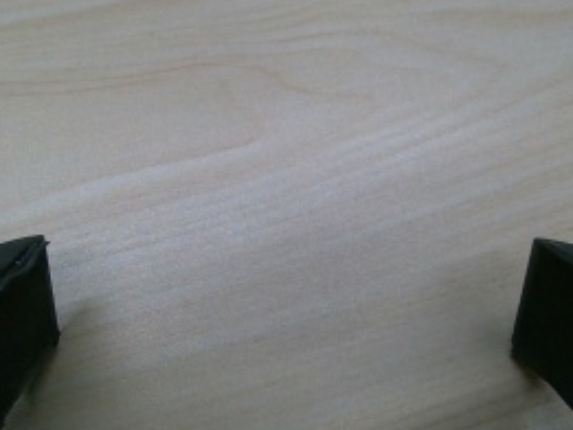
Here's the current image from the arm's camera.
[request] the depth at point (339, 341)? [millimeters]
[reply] 99 millimeters
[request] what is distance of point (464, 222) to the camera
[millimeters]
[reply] 115 millimeters
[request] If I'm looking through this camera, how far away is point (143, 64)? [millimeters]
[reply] 130 millimeters
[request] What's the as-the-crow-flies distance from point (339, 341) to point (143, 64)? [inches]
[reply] 3.6 inches
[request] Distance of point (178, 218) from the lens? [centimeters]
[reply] 10.9 centimeters
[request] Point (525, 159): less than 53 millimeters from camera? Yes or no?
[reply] no
